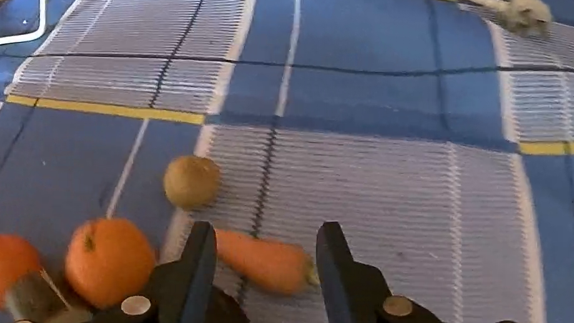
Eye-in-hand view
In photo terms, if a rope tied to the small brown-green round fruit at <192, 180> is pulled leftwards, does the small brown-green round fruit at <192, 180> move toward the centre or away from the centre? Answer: away from the centre
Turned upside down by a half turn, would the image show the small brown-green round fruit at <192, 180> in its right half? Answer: yes
